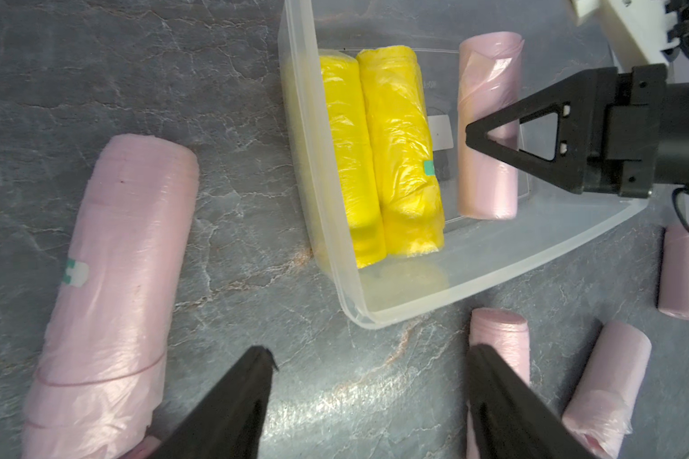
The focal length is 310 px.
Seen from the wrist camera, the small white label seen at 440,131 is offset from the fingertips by 2.9 in to the right.
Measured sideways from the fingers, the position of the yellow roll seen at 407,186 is 1.2 in to the right.
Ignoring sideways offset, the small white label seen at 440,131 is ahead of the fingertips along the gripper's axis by 8.6 in.
